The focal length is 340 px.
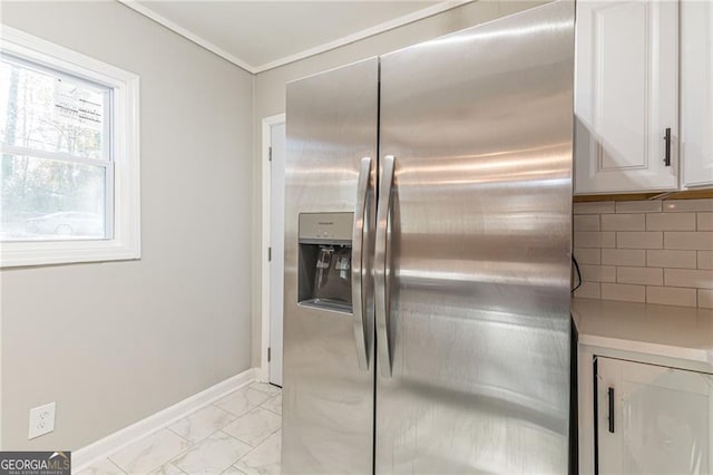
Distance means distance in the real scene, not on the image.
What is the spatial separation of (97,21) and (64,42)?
0.23m

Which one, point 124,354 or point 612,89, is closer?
point 612,89

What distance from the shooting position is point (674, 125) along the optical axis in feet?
3.73

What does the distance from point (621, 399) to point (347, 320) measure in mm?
901

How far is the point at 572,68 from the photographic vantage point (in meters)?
0.94

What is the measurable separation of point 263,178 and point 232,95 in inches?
26.2

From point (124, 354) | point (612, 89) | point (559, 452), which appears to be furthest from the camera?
point (124, 354)

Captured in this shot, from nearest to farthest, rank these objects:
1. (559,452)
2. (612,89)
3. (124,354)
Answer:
(559,452), (612,89), (124,354)

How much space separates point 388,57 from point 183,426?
7.81ft

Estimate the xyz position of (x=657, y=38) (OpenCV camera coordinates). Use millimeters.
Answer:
(1041, -687, 1157)

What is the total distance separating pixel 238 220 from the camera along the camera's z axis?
2648mm

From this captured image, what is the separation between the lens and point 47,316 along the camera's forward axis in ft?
5.33

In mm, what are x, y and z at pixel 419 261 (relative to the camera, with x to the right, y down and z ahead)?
(215, 82, 1144)

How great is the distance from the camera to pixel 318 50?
2.43 m

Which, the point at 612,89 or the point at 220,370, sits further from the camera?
the point at 220,370

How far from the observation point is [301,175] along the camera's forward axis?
1415mm

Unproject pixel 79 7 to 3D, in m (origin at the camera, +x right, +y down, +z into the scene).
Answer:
(-1.42, -1.18, 1.71)

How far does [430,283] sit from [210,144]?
78.7 inches

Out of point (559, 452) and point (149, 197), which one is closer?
point (559, 452)

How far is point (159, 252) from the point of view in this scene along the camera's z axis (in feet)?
6.93

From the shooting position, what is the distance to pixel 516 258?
100 cm

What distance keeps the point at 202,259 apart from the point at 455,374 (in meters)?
1.93

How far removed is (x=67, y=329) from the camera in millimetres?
1694
